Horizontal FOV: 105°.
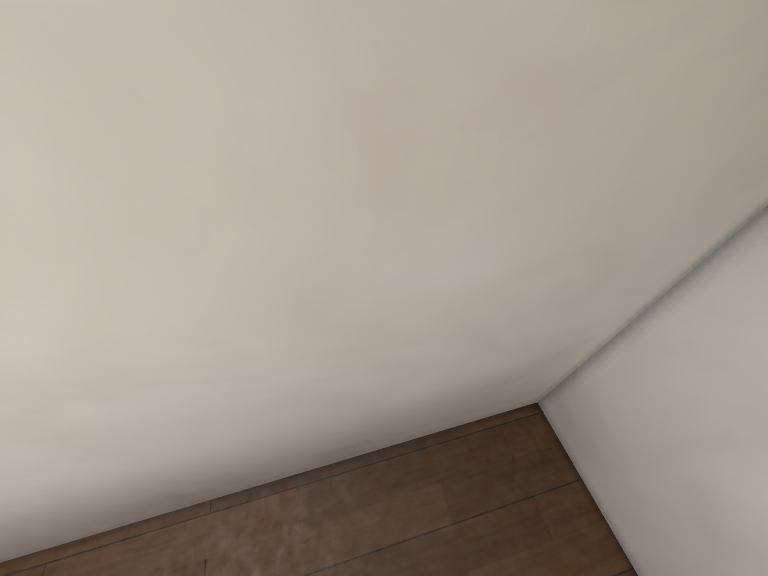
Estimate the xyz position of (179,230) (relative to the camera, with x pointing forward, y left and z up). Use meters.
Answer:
(0.249, 0.173, 0.049)

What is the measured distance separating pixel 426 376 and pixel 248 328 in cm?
42.3

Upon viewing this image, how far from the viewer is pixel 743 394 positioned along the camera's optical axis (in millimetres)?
555

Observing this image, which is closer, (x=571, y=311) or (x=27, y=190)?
(x=27, y=190)

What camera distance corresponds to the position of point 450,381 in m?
0.734

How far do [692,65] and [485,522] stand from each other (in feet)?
4.022

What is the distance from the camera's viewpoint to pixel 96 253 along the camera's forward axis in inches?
9.66

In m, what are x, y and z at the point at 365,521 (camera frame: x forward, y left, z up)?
(0.997, 0.063, -0.791)

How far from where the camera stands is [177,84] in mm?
178

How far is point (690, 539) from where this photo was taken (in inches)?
28.14

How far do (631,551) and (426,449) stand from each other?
66.6cm

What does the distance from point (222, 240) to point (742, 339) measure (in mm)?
859

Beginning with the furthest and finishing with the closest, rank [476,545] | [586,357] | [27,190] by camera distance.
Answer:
[476,545] → [586,357] → [27,190]

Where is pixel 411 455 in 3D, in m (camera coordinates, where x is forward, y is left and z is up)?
(1.117, -0.104, -0.636)

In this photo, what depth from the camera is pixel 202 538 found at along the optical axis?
98.0 centimetres

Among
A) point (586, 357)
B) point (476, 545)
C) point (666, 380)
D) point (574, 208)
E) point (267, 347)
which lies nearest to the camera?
point (574, 208)

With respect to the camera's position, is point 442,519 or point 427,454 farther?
point 427,454

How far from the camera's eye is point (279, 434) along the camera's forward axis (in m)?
0.706

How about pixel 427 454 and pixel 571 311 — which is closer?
pixel 571 311

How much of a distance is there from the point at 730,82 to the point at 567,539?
4.090 feet

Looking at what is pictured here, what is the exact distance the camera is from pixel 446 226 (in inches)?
12.82

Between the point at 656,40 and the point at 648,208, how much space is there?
0.235m

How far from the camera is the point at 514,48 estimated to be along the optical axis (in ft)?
0.688
